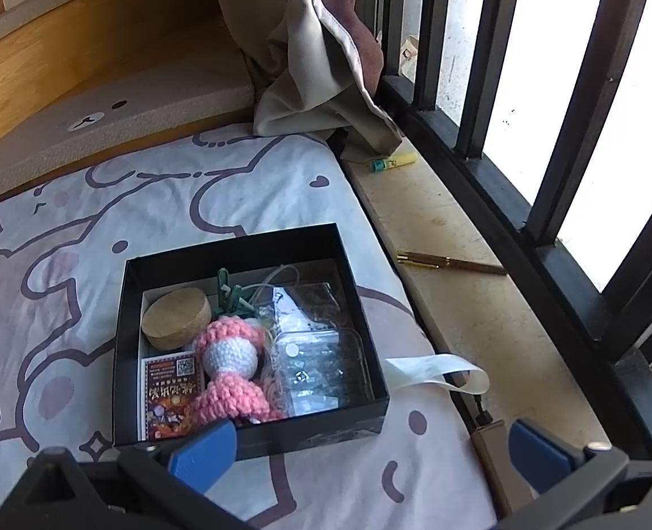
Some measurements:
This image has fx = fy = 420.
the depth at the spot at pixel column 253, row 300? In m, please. 0.387 m.
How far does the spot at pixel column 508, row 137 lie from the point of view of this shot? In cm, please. It's roughly 41.4 cm from the lens.
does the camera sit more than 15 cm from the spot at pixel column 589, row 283 Yes
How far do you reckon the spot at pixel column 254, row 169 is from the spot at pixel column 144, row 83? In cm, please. That's roughly 32.0 cm.
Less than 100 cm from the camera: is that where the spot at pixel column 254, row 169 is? Yes
